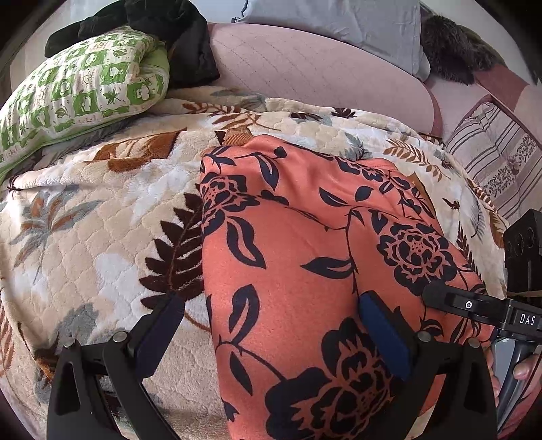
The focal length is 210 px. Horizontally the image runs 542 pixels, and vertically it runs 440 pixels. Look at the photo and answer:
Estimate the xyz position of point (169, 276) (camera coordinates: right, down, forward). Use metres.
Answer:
(-0.077, 0.034, 0.144)

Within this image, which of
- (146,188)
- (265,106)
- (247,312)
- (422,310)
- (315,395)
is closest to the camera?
(315,395)

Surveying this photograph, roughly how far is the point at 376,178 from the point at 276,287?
0.553 ft

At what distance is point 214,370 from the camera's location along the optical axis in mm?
110

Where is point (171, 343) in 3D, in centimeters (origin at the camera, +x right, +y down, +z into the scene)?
(-6.7, 7.5, 11.4)

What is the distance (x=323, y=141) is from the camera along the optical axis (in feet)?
0.950

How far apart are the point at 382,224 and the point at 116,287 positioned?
0.217 meters

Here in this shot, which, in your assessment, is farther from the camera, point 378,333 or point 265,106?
point 265,106

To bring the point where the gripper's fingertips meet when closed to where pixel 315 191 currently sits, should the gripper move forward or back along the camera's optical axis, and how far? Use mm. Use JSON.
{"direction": "forward", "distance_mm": 38}

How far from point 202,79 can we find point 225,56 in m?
0.068

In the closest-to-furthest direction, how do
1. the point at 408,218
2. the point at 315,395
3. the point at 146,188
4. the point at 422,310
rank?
1. the point at 315,395
2. the point at 422,310
3. the point at 408,218
4. the point at 146,188

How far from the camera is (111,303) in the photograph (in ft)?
0.388

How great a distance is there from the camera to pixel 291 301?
86 mm

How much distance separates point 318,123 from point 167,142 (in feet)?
0.837

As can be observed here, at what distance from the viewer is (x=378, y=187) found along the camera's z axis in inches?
7.31

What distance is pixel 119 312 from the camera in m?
0.116

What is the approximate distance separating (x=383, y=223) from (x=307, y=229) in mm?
76

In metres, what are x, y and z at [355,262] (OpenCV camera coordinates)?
(0.051, 0.018, 0.116)

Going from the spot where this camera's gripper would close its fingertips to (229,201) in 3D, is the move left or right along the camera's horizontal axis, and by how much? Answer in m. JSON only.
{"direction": "left", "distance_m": 0.026}

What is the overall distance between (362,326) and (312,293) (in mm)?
34

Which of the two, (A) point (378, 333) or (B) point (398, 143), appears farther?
(B) point (398, 143)

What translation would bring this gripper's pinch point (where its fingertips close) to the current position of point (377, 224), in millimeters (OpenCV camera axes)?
(85, -41, 17)

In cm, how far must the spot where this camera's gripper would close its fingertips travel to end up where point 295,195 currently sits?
7.4

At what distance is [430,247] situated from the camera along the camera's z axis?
13.3 cm

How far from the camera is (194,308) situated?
0.437 ft

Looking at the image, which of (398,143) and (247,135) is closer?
(247,135)

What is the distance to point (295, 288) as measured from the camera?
0.293 ft
